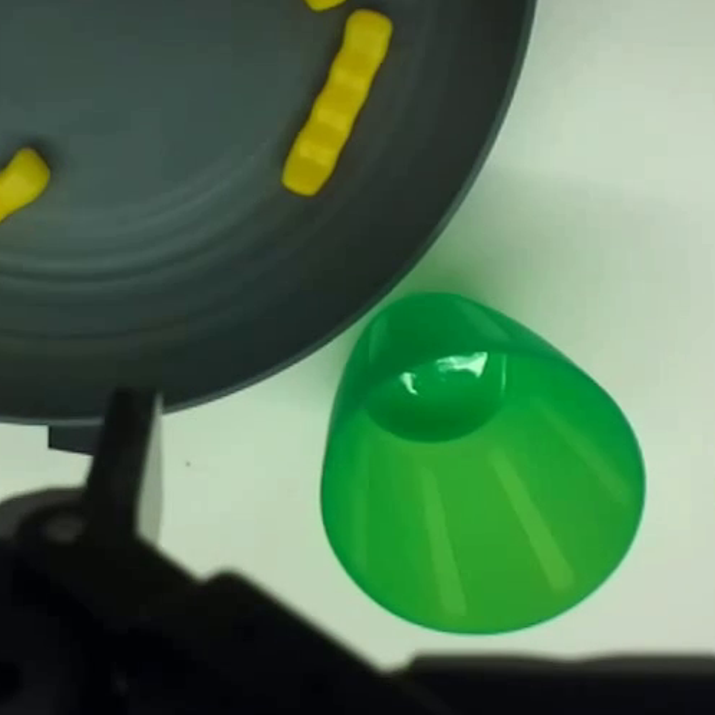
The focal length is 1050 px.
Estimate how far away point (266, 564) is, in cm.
35.2
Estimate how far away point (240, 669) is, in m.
0.086
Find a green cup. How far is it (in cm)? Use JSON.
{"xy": [483, 478], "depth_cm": 30.2}
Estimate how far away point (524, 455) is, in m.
0.297
